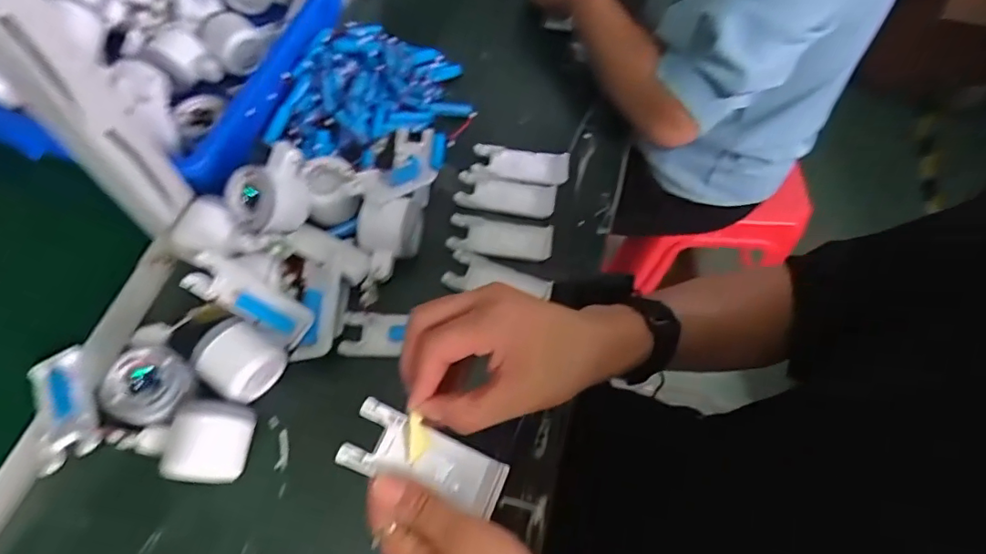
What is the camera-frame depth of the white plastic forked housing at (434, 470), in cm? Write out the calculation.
Edge pixels: (340, 446), (493, 511)
True span parallel to the image plane: about 10.4 cm
Span in the image = sqrt((493 - 340)^2 + (511 - 446)^2) = 166 px
Focal length: about 530 px
Depth = focal length * true span / span in the image = 530 * 10.4 / 166 = 33.2 cm
